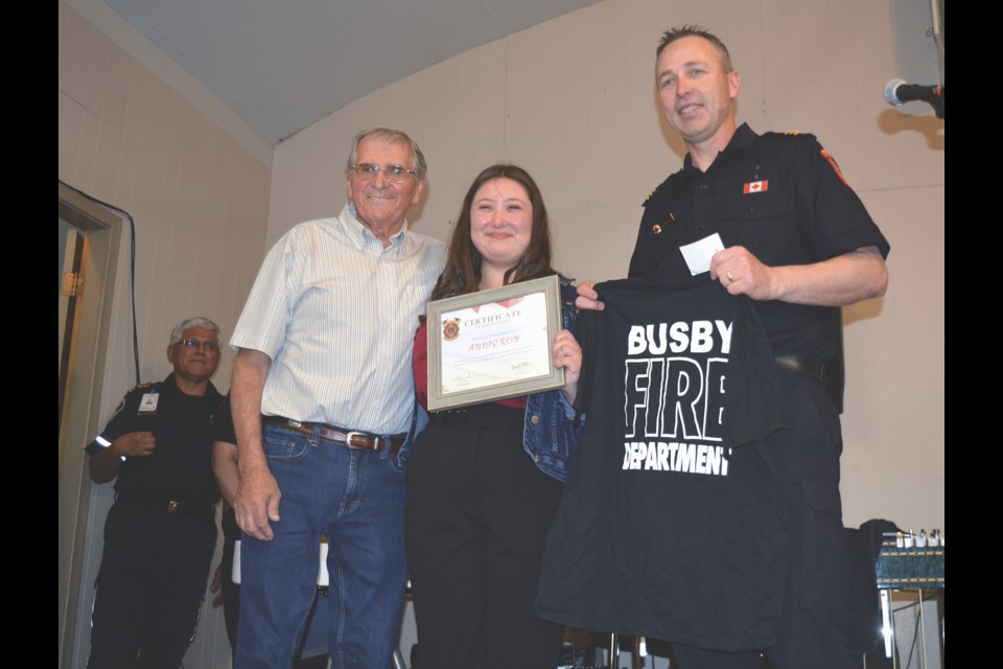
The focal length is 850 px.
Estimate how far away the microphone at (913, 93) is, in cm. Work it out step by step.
Opposite edges: (883, 93), (944, 102)
Real size across the line of sight ≈ 13.7 cm
Size in the image = √((944 − 883)² + (102 − 93)²) = 62 px
Distance = focal length × real size ÷ size in the image = 850 × 13.7 ÷ 62 = 187.8 cm
